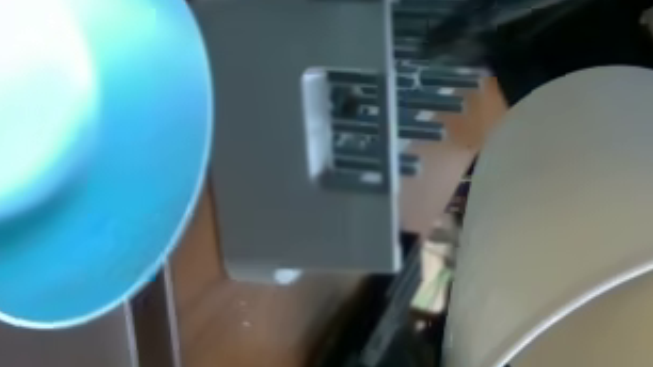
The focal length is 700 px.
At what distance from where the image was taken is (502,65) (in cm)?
22.3

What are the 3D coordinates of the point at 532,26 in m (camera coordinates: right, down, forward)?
(0.067, -0.051, 0.215)

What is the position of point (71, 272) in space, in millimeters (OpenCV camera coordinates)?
(-86, 29, 257)

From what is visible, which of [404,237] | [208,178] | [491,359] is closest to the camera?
[491,359]

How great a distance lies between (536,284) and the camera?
2.87 inches

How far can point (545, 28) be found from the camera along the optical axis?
215mm

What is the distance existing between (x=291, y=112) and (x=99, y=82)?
9.0 centimetres

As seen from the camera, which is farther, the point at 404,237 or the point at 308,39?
the point at 404,237

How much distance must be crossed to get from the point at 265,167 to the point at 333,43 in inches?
3.00

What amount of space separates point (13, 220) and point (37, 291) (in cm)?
3.6

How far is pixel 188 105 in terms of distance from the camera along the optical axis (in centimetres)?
27.7

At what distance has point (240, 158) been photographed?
1.178 feet

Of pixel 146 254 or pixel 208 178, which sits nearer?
pixel 146 254

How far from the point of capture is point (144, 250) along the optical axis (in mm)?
267

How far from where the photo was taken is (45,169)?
274 mm

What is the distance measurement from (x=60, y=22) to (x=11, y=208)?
6.8 centimetres

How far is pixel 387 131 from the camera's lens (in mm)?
327

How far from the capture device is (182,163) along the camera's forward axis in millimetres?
279

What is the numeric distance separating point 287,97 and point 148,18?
0.090 metres

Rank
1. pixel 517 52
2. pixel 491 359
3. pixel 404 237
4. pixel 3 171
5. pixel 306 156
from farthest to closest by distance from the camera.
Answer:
pixel 404 237 > pixel 306 156 > pixel 3 171 > pixel 517 52 > pixel 491 359

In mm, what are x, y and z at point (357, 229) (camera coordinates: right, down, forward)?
(17, 23, 355)

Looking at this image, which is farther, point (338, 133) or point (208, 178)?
point (208, 178)

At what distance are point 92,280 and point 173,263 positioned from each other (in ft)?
0.334
